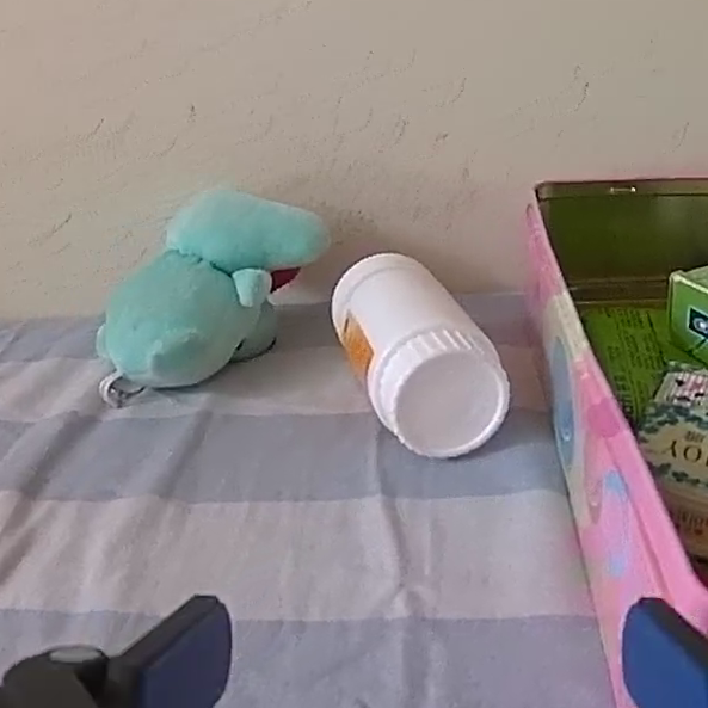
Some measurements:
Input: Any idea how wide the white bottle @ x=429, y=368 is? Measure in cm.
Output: about 4.8 cm
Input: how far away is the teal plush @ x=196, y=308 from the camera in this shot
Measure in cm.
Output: about 37.1 cm
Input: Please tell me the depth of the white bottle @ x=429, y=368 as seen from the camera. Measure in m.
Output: about 0.316 m
